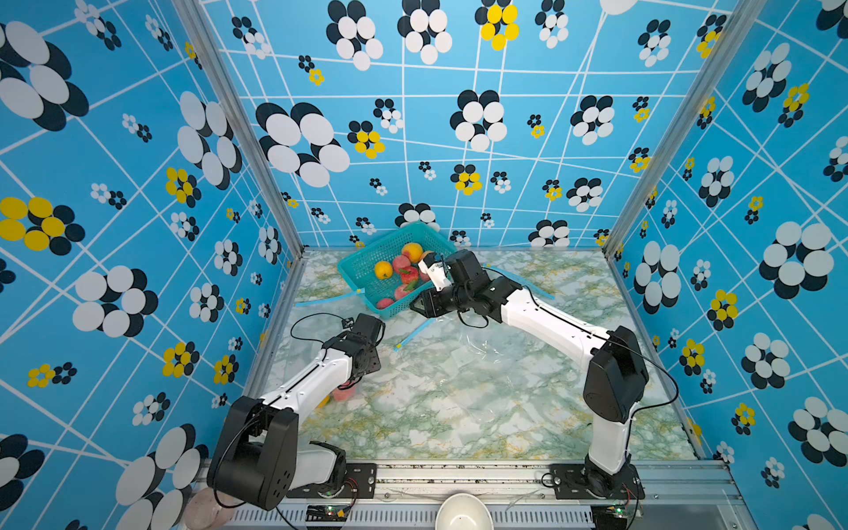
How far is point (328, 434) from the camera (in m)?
0.828
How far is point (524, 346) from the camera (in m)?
0.977
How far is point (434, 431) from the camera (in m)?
0.828
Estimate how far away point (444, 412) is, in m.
0.859
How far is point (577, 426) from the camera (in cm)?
83.0
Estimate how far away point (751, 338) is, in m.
0.708
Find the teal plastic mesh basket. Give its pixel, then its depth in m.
(360, 267), 1.104 m
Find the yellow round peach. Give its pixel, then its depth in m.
(384, 269), 1.102 m
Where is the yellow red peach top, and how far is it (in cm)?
(412, 251), 114.2 cm
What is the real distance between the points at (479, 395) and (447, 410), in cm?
9.6
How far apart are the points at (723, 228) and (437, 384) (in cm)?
80.7
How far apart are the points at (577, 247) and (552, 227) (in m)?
0.154
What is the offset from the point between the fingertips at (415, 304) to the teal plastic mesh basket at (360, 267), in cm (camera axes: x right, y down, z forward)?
-20.4, -10.4, 27.3
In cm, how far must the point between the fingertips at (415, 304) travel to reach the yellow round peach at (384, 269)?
31.3
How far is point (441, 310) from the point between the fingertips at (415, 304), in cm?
10.3
